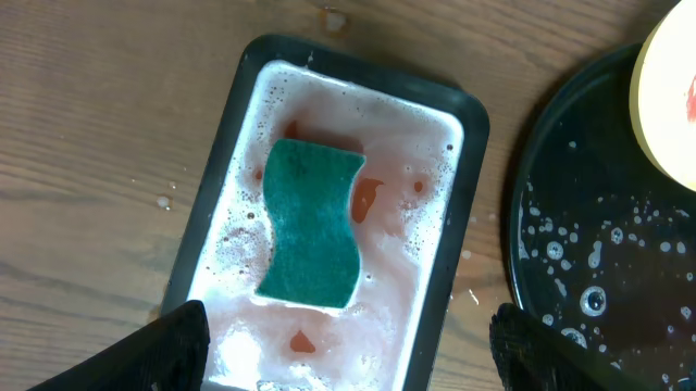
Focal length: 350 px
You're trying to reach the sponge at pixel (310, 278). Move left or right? left
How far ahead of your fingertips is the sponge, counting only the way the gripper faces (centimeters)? 13.9
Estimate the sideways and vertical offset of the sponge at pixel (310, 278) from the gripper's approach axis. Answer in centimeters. 2.9 to the left / 9.9 down
